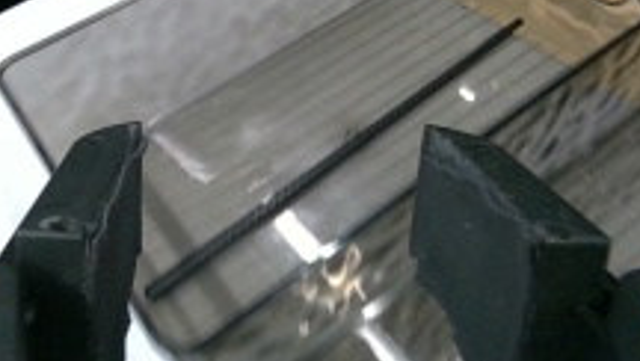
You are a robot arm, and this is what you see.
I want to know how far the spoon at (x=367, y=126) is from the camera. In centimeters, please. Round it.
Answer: not visible
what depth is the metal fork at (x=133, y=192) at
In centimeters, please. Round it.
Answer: not in this picture
